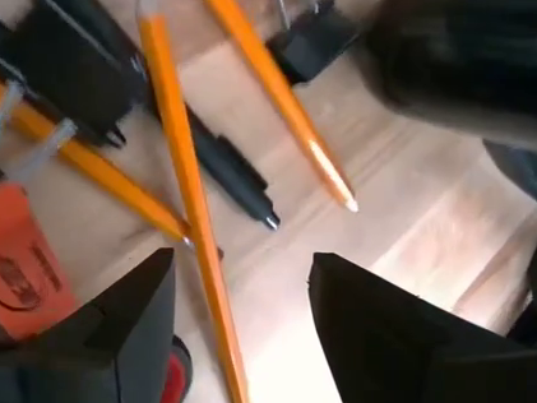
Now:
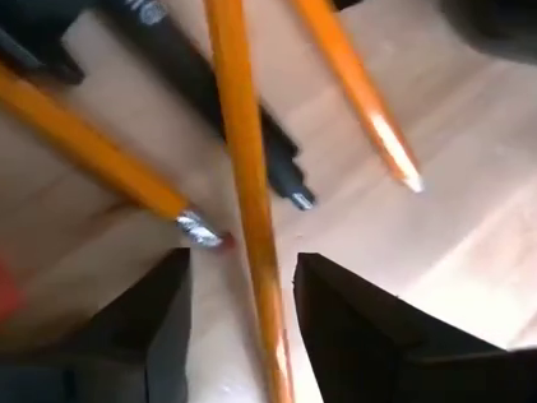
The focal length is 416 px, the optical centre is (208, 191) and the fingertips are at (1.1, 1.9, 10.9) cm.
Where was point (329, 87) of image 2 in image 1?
[287, 138]
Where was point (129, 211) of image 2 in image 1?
[150, 232]
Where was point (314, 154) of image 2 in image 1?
[278, 187]
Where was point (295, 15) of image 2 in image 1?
[263, 90]
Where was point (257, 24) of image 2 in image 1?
[237, 99]
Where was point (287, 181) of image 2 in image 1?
[260, 209]
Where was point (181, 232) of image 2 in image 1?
[184, 247]
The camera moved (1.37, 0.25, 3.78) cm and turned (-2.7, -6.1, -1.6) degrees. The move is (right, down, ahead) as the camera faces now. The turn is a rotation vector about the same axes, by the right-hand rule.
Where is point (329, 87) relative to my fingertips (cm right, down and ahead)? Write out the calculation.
In image 1: (287, 138)
Lens distortion: small
Without the rotation = (287, 138) rotated by (2.7, 6.1, 1.6) degrees = (337, 119)
Parallax in y = 119 - 87 = 32 px
Pixels from centre = 119 - 191 = -72 px
Depth = (focal length × move down - pixels from centre × move ahead) / parallax = (416 × 0.25 - (-72) × 3.78) / 32 = (104 - (-272.16)) / 32 = 376.16 / 32 = 11.8 cm
Right of the camera = (x - centre x) × depth / focal length = (329 - 208) × 11.8 / 416 = 3.4 cm
Down from the camera = (y - centre y) × depth / focal length = (87 - 191) × 11.8 / 416 = -3.0 cm
Offset = (right, down, depth) - fingertips = (3.4, -3.0, 11.8) - (1.1, 1.9, 10.9) = (2.3, -4.9, 0.9) cm
Would the fingertips close on that exact spot? no
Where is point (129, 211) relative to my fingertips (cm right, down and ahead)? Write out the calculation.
In image 1: (150, 232)
Lens distortion: small
Without the rotation = (150, 232) rotated by (2.7, 6.1, 1.6) degrees = (194, 211)
Parallax in x = 194 - 129 = 65 px
Pixels from centre = 194 - 208 = -14 px
Depth = (focal length × move right - pixels from centre × move ahead) / parallax = (416 × 1.37 - (-14) × 3.78) / 65 = (569.92 - (-52.92)) / 65 = 622.84 / 65 = 9.6 cm
Right of the camera = (x - centre x) × depth / focal length = (129 - 208) × 9.6 / 416 = -1.8 cm
Down from the camera = (y - centre y) × depth / focal length = (211 - 191) × 9.6 / 416 = 0.5 cm
Offset = (right, down, depth) - fingertips = (-1.8, 0.5, 9.6) - (1.1, 1.9, 10.9) = (-2.9, -1.4, -1.3) cm
Would the fingertips close on that exact spot? maybe
